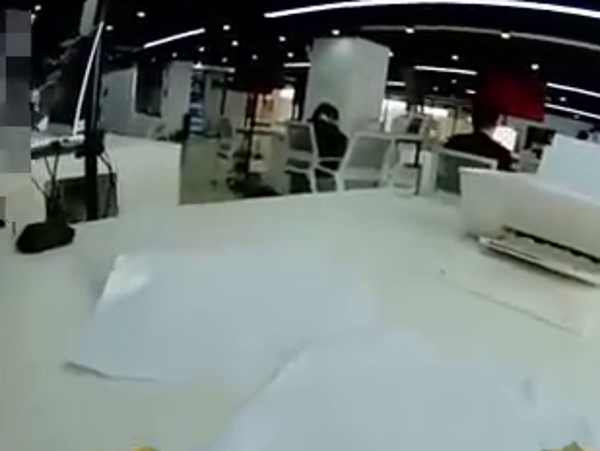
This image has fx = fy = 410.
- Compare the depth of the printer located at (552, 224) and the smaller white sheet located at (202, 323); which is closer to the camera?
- Comparing the printer located at (552, 224) and the smaller white sheet located at (202, 323), the smaller distance from the camera belongs to the smaller white sheet.
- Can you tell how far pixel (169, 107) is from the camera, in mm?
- The depth of pixel (169, 107) is 5336 mm.
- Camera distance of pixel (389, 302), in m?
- The distance from the camera to pixel (389, 302) is 0.46 m.
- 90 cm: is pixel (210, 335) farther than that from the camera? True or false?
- False.
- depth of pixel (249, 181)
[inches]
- In camera coordinates, pixel (249, 181) has a depth of 191 in.
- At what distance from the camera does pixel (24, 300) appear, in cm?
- In camera coordinates, pixel (24, 300) has a depth of 38 cm.
